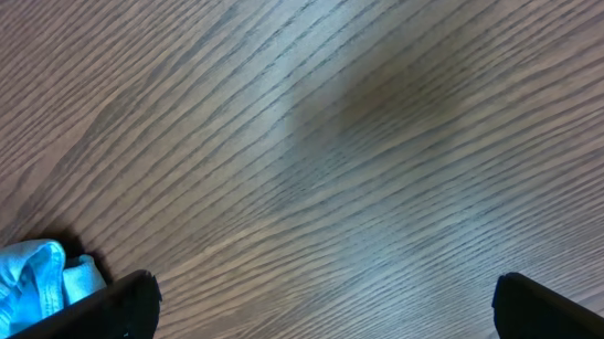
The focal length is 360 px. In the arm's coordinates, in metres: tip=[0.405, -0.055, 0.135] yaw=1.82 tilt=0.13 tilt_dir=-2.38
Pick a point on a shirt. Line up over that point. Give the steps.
Shirt: pixel (25, 284)
Going straight down, the gripper lands at: (341, 145)
Gap right in the picture ~ -0.223 m
Gap up in the picture ~ -0.103 m
Picture right, in the arm's axes = (cos(yaw), sin(yaw)) = (cos(1.82), sin(1.82)) = (-0.247, 0.969)
Picture up, in the arm's axes = (-sin(yaw), cos(yaw)) = (-0.969, -0.247)
Move = gap right * picture right + gap up * picture up = -0.223 * (-0.247, 0.969) + (-0.103) * (-0.969, -0.247) = (0.155, -0.191) m
Goal = tip + move = (0.405, -0.055) + (0.155, -0.191) = (0.560, -0.246) m
Distance to move = sqrt(0.155**2 + (-0.191)**2) = 0.246 m
Already lined up (within 0.02 m)? 0.246 >= 0.02, so no
